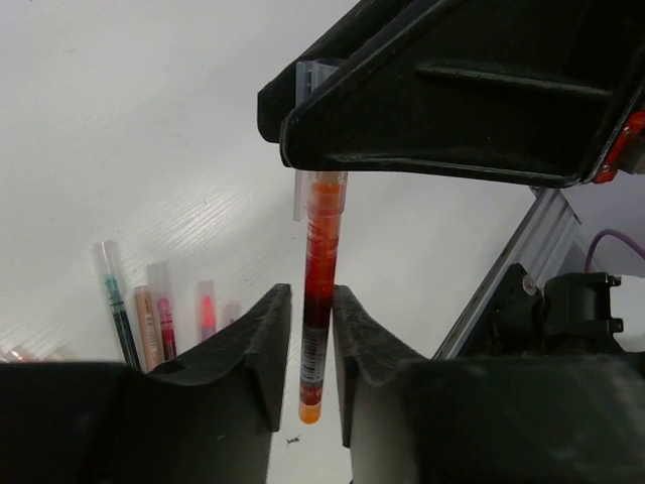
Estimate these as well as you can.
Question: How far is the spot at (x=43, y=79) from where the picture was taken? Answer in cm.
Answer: Around 31.3 cm.

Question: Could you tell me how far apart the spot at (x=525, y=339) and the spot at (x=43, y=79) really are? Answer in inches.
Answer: Around 21.0 in.

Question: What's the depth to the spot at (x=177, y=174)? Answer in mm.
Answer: Around 350 mm.

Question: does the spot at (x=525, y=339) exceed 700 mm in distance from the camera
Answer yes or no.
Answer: No.

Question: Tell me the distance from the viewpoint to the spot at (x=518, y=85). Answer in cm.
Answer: Around 9.7 cm.

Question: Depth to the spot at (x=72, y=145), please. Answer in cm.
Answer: Around 31.2 cm.

